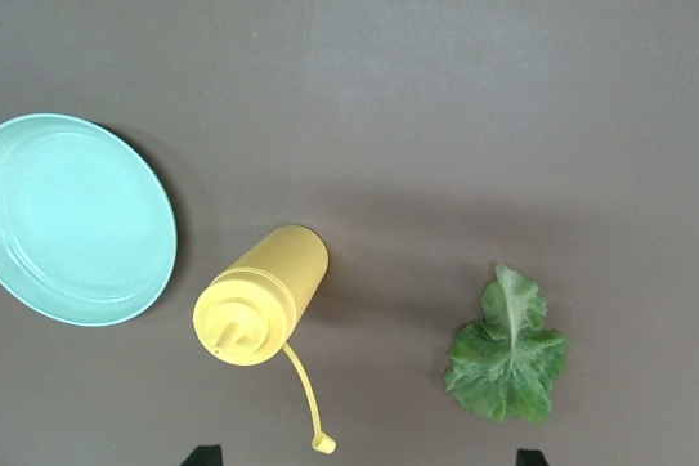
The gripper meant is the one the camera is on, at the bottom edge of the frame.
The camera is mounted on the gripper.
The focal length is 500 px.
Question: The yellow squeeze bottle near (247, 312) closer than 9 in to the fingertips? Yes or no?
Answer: Yes.

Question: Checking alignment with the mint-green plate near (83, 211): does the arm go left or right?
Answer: Left.

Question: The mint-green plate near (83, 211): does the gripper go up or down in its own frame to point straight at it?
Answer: Up.

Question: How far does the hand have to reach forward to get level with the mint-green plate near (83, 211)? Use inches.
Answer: 12.7 in.

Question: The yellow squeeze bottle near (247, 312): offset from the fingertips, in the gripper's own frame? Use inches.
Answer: Left: 3.4 in; up: 0.9 in; forward: 5.9 in.

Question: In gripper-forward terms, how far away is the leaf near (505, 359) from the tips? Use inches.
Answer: 12.4 in.

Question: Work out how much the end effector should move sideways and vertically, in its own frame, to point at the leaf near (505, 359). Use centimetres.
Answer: Right: 10.8 cm; down: 5.5 cm.

